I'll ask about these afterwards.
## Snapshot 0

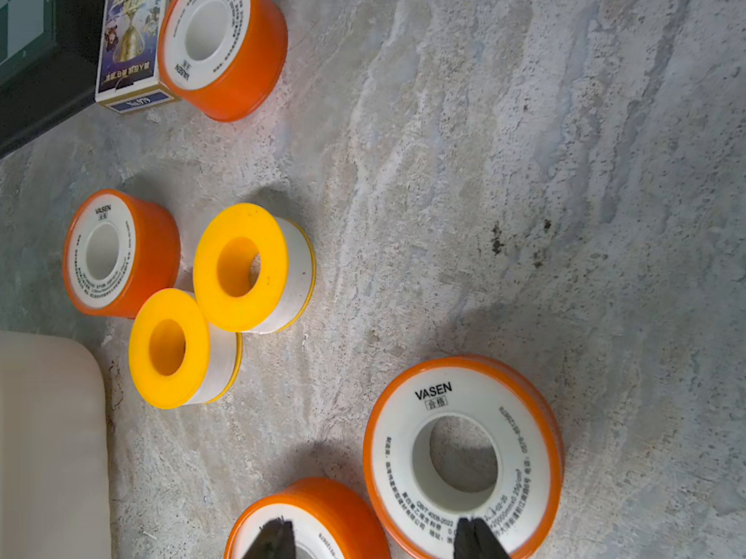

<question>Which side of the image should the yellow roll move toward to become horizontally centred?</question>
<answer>right</answer>
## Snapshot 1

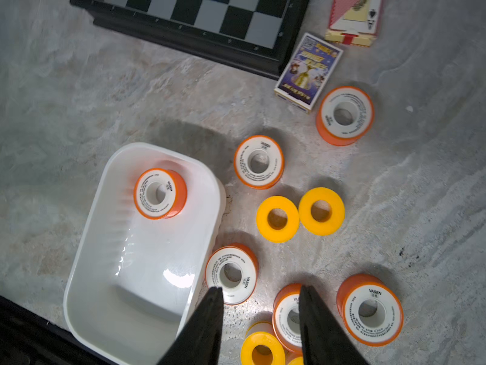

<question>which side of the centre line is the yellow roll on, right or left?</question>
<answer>right</answer>
